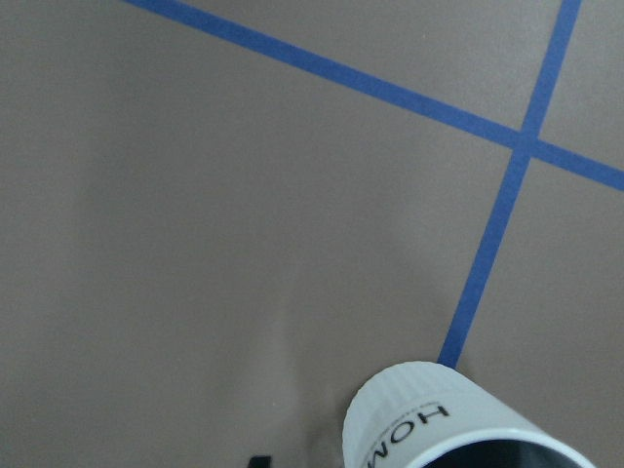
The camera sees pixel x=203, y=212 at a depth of 22.8cm.
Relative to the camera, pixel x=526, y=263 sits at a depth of 23.1cm.
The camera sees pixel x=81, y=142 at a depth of 22.7cm.
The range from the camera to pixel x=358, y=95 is 23.1cm.
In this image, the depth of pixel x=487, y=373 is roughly 22.9cm.
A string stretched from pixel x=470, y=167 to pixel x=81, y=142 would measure 19.8cm.
